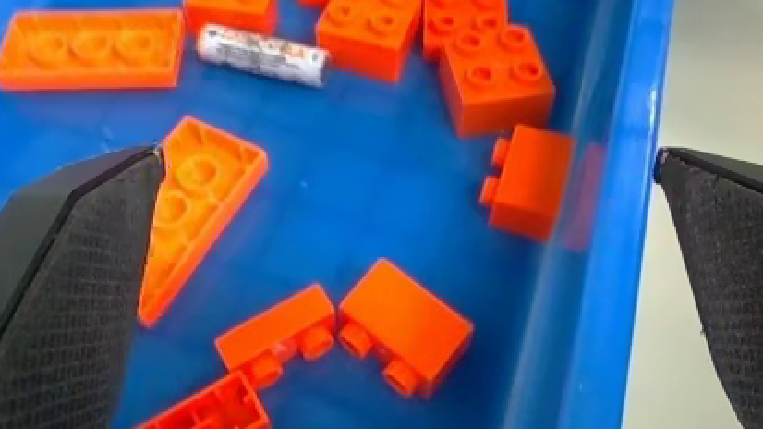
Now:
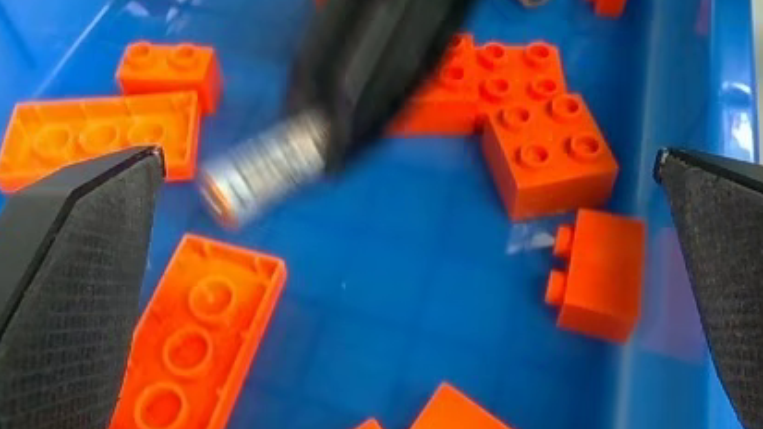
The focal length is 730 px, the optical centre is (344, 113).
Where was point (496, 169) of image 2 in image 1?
[447, 87]
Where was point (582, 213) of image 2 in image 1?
[519, 128]
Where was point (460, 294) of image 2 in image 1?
[406, 194]
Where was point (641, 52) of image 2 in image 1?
out of view
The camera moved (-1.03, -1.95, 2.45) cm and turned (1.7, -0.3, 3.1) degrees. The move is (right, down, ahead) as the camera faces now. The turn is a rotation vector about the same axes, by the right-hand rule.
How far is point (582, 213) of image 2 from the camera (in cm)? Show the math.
Match in image 1: (519, 128)
Lens distortion: small
Corrected for the turn = (519, 128) rotated by (-1.7, 0.3, -3.1) degrees = (524, 140)
Disparity in y = 140 - 213 = -73 px
Pixels from centre = 140 - 113 = 27 px
Depth = (focal length * move down - pixels from centre * move ahead) / disparity = (730 * (-1.95) - 27 * 2.45) / (-73) = (-1423.5 - 66.15) / (-73) = -1489.65 / (-73) = 20.4 cm
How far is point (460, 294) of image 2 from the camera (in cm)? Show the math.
Match in image 1: (406, 194)
Lens distortion: small
Corrected for the turn = (406, 194) rotated by (-1.7, 0.3, -3.1) degrees = (415, 212)
Disparity in y = 212 - 294 = -82 px
Pixels from centre = 212 - 113 = 99 px
Depth = (focal length * move down - pixels from centre * move ahead) / disparity = (730 * (-1.95) - 99 * 2.45) / (-82) = (-1423.5 - 242.55) / (-82) = -1666.05 / (-82) = 20.3 cm
